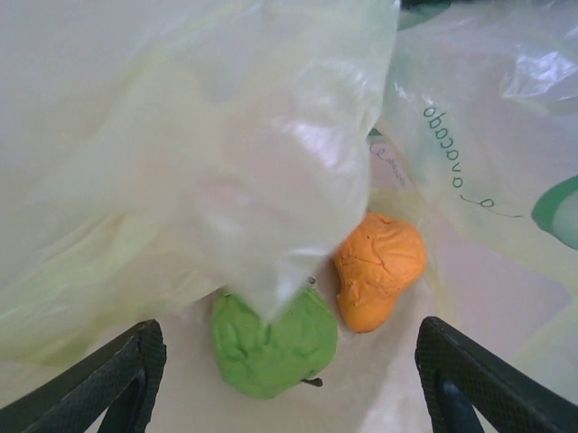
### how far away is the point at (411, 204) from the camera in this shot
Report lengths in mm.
It's 316 millimetres away.

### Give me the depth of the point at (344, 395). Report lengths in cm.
That's 24.1 centimetres.

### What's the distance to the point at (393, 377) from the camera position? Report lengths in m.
That's 0.258 metres.

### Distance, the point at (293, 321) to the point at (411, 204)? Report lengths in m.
Approximately 0.180 metres.

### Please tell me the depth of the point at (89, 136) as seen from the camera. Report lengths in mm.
About 232 millimetres.

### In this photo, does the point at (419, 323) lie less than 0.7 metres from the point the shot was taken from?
yes

